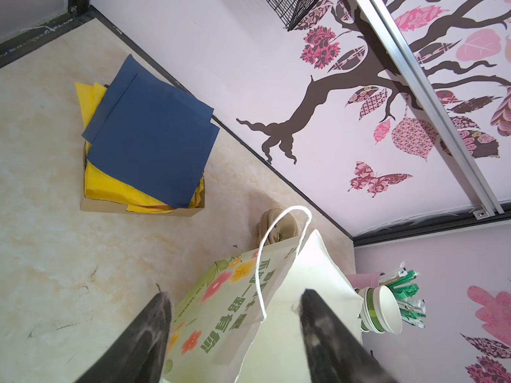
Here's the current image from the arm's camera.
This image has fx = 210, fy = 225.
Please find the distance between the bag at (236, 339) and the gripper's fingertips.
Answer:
138 millimeters
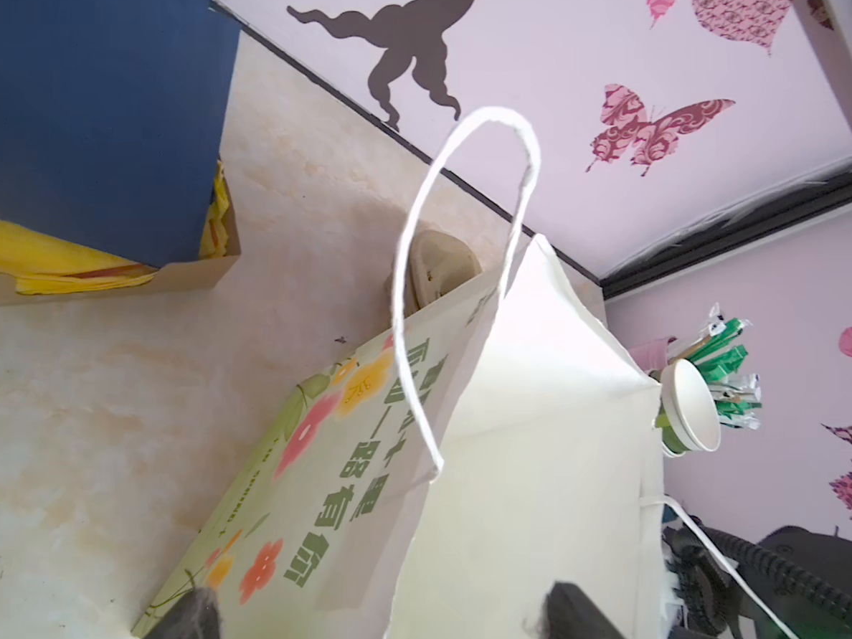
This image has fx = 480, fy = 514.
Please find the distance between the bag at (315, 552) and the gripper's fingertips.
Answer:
101 millimeters
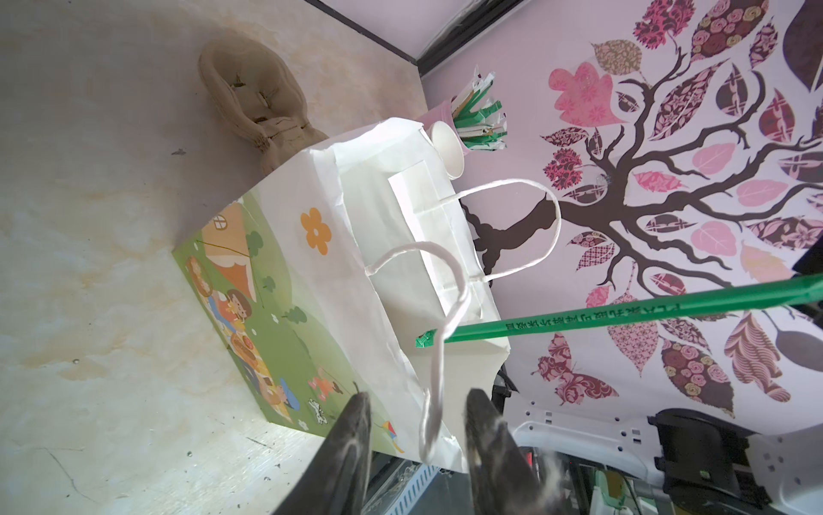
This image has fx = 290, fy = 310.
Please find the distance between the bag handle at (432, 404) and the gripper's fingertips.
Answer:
9 millimeters
